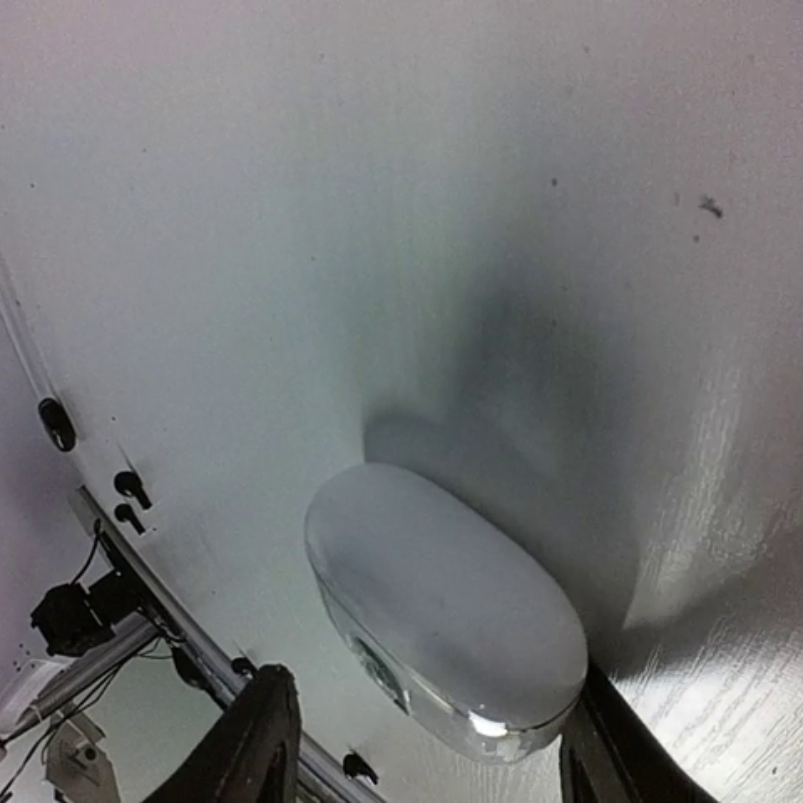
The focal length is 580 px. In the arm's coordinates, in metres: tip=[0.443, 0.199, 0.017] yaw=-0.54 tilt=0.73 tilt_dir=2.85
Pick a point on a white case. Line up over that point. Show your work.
White case: at (445, 611)
Going straight down, the gripper lands at: (499, 622)
Gap right in the picture ≈ 0.002 m
Gap up in the picture ≈ 0.029 m
Picture right, in the arm's axes = (cos(yaw), sin(yaw)) = (cos(-0.54), sin(-0.54)) = (0.858, -0.514)
Picture up, in the arm's axes = (-sin(yaw), cos(yaw)) = (0.514, 0.858)
Move = gap right × picture right + gap up × picture up = 0.002 × (0.858, -0.514) + 0.029 × (0.514, 0.858) = (0.017, 0.024) m
Target = tip + move = (0.443, 0.199) + (0.017, 0.024) = (0.460, 0.223) m
Distance to move = √(0.017² + 0.024²) = 0.029 m
Already lined up (within 0.02 m)? 0.029 ≥ 0.02, so no
